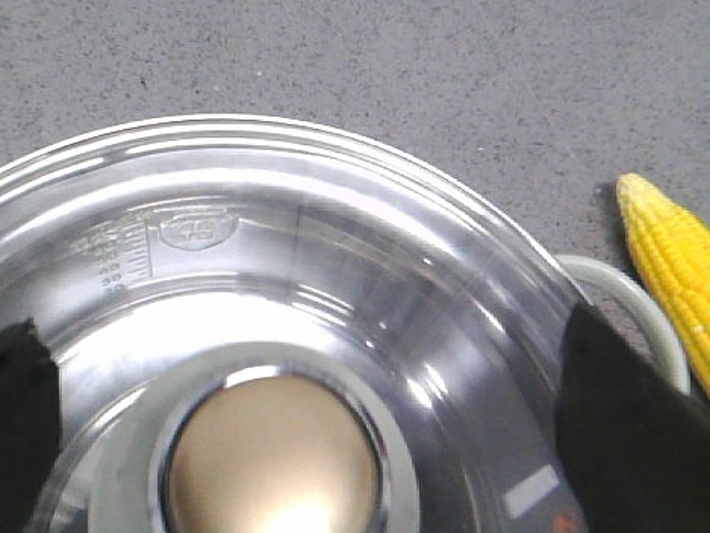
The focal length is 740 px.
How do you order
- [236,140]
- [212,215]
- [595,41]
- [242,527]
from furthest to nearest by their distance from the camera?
[595,41] > [212,215] > [236,140] > [242,527]

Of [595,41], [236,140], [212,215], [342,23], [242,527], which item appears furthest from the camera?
[595,41]

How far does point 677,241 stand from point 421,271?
0.194 meters

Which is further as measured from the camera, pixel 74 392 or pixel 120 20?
pixel 120 20

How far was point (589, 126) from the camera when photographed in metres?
0.458

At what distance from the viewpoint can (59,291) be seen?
245 mm

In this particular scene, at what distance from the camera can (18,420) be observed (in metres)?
0.092

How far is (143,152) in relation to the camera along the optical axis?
219 mm

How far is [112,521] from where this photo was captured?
14.7 cm

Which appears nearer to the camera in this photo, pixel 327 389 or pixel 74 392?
pixel 327 389

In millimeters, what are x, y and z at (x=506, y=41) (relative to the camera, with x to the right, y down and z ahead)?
(98, -145, 476)

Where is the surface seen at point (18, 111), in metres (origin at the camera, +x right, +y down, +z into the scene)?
(-0.178, -0.082, 0.385)

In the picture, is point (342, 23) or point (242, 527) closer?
point (242, 527)

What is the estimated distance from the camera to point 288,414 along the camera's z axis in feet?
0.470

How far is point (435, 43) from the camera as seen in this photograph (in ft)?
1.525

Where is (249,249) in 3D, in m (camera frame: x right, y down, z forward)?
(-0.039, -0.006, 0.270)

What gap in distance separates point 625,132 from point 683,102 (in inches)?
2.11

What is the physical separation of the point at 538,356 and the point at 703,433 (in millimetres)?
161

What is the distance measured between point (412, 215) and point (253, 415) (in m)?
0.116

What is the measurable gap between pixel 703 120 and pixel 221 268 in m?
0.351

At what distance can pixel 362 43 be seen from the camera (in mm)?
453

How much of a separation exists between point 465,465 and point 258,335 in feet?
0.294

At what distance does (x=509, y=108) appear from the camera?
45.2 cm
